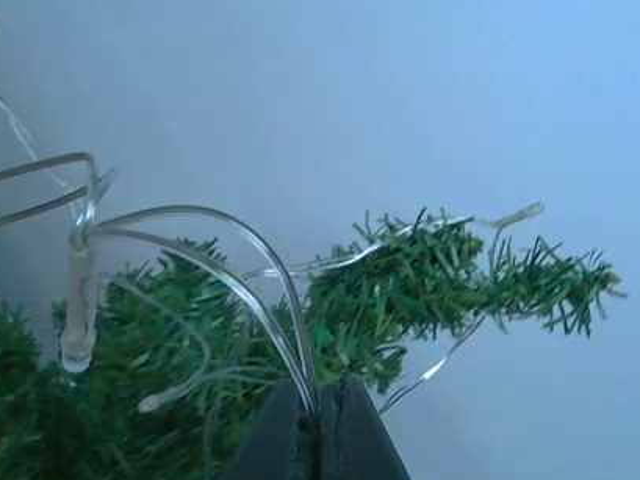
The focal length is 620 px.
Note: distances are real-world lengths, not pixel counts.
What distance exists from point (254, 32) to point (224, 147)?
4.39 inches

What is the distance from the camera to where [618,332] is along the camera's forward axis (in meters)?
0.495

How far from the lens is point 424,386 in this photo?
1.765 feet

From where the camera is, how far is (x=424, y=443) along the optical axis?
541mm

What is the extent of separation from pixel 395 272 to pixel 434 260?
0.69 inches

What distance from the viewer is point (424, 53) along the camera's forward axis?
1.705 feet

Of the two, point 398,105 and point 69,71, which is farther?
point 69,71

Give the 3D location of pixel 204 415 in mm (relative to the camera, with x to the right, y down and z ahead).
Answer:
(-49, 73, 262)

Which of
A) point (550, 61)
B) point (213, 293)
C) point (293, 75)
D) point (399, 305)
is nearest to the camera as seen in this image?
point (399, 305)

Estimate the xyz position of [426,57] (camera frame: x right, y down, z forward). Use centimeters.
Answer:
(9.2, -15.8, 51.9)

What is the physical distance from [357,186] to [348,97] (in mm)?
80

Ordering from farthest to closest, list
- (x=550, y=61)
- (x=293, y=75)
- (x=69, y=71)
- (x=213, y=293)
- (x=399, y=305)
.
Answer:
(x=69, y=71) > (x=293, y=75) > (x=550, y=61) > (x=213, y=293) > (x=399, y=305)

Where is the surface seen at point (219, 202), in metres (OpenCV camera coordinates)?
(-0.094, -0.036, 0.577)

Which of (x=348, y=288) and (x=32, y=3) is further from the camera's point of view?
(x=32, y=3)

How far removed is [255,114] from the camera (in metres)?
0.563

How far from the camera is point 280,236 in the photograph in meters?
0.564

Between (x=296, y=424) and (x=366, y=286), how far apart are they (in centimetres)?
19.1

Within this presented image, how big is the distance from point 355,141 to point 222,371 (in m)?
0.326

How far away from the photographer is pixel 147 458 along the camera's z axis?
0.878 feet

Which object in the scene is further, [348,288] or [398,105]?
[398,105]

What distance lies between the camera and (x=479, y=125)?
1.680ft

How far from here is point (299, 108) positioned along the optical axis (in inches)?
21.71

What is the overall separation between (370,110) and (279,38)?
110mm
